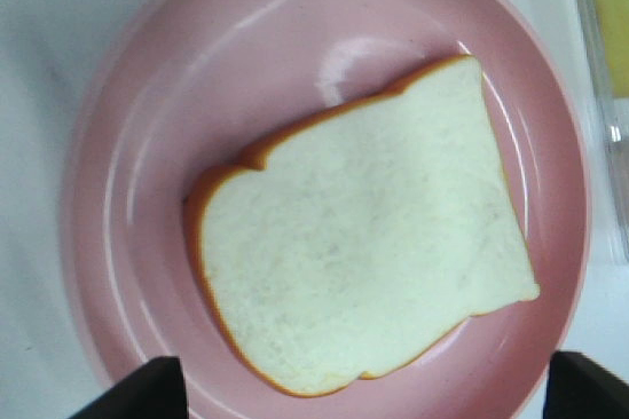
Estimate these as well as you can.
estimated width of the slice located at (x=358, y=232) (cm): 13
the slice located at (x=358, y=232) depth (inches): 8
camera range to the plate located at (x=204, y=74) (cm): 19
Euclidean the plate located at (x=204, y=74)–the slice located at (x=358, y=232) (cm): 8
